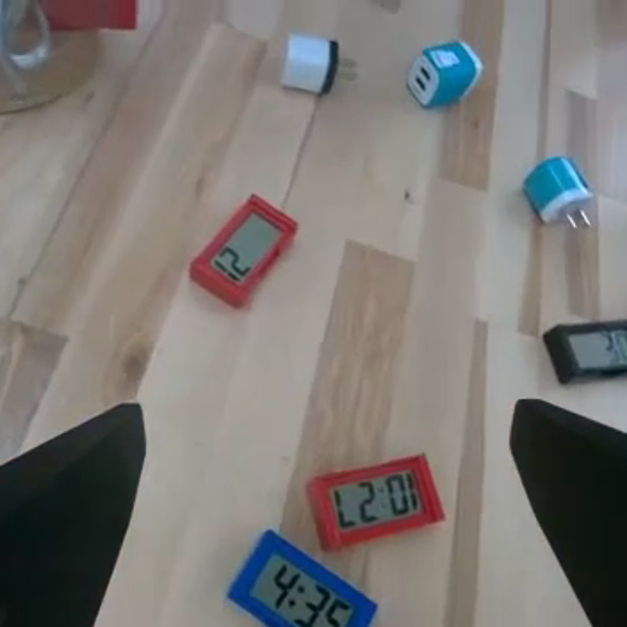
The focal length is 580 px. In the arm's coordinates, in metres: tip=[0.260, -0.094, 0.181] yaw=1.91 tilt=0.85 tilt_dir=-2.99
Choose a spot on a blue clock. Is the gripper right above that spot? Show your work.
Blue clock: at (301, 594)
Where the gripper would land: (220, 550)
Offset right in the picture ~ 0.037 m
Offset up in the picture ~ -0.019 m
Picture right, in the arm's axes = (cos(yaw), sin(yaw)) = (cos(1.91), sin(1.91)) = (-0.333, 0.943)
Picture up, in the arm's axes = (-sin(yaw), cos(yaw)) = (-0.943, -0.333)
Move = offset right * picture right + offset up * picture up = 0.037 * (-0.333, 0.943) + (-0.019) * (-0.943, -0.333) = (0.006, 0.041) m
Goal = tip + move = (0.260, -0.094) + (0.006, 0.041) = (0.266, -0.053) m
Distance to move = sqrt(0.006**2 + 0.041**2) = 0.041 m
Lined up (within 0.02 m)? 0.041 >= 0.02, so no
